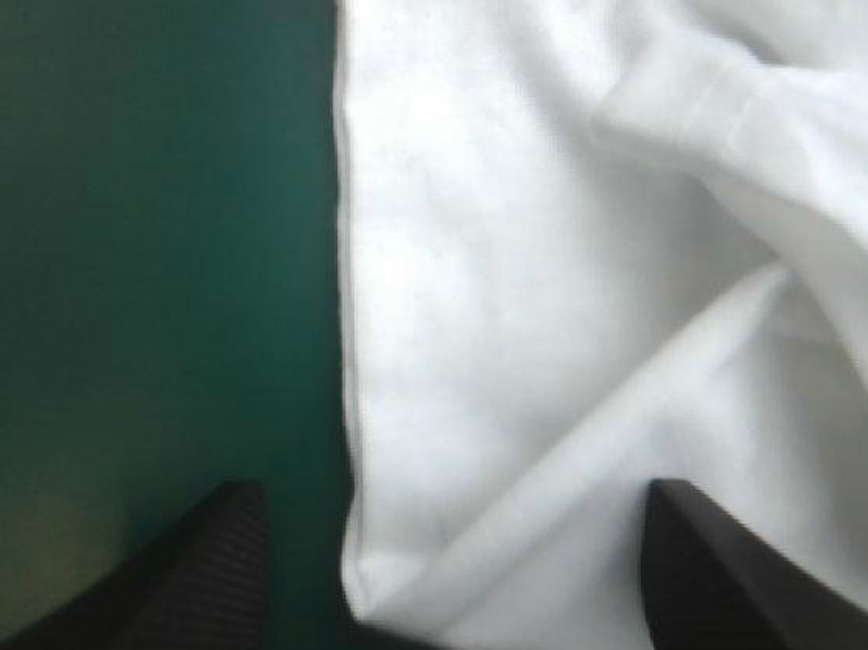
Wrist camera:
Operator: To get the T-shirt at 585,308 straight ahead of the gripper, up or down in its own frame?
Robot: Up
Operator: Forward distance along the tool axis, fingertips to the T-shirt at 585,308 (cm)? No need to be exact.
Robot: 2 cm
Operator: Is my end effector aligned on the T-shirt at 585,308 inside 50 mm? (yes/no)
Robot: Yes
